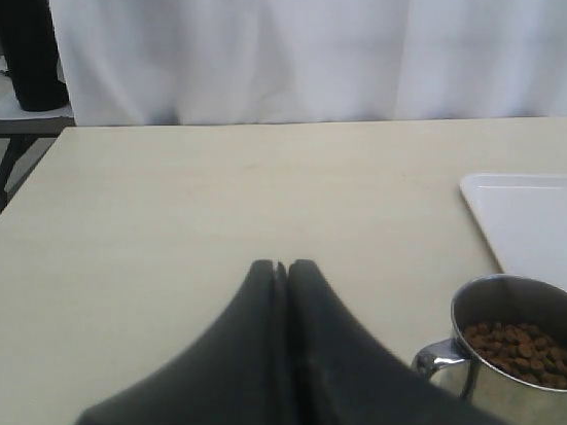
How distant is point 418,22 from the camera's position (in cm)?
59.1

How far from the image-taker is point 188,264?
1.397 ft

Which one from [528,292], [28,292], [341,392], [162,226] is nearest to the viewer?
[341,392]

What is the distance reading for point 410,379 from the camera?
71 mm

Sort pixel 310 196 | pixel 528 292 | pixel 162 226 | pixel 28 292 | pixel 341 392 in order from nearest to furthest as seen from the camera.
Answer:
pixel 341 392 < pixel 528 292 < pixel 28 292 < pixel 162 226 < pixel 310 196

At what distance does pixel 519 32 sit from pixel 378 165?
0.25 meters

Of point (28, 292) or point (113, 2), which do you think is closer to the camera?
point (28, 292)

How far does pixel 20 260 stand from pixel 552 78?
2.084 ft

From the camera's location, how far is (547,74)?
0.64 m

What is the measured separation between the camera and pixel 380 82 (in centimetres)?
63.4

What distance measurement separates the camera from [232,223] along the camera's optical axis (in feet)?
1.55

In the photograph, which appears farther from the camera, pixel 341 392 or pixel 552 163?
pixel 552 163

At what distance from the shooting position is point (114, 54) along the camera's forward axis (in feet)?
1.97

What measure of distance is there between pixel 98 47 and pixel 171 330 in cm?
38.6

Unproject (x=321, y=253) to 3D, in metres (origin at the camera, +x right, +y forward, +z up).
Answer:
(0.033, 0.437, -0.035)

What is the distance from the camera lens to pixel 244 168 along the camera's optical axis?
1.845 ft

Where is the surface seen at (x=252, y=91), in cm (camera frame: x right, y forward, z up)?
(-3.9, 63.5, 15.4)

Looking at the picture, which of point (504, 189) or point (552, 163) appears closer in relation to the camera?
point (504, 189)

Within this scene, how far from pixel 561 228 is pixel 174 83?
45.6 centimetres

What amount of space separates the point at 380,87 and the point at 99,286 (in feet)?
1.36

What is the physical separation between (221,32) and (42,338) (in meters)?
0.39

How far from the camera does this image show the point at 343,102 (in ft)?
2.13

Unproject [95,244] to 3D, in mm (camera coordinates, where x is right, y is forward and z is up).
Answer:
(-165, 450, -28)
